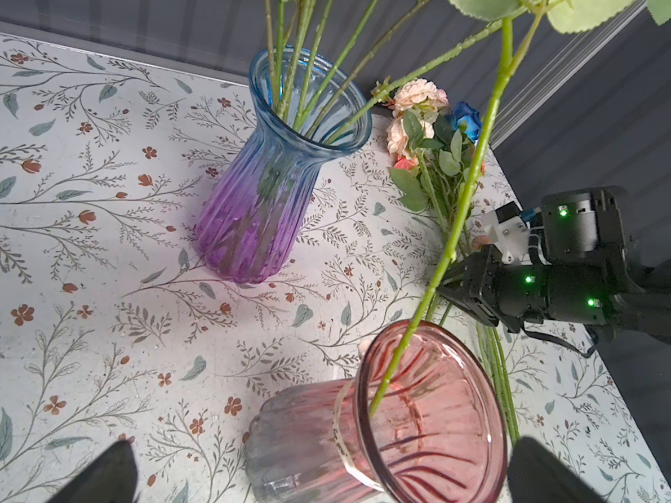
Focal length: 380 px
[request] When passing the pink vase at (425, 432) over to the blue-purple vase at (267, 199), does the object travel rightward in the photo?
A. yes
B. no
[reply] B
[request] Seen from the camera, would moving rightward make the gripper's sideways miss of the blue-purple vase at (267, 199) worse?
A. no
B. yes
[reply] B
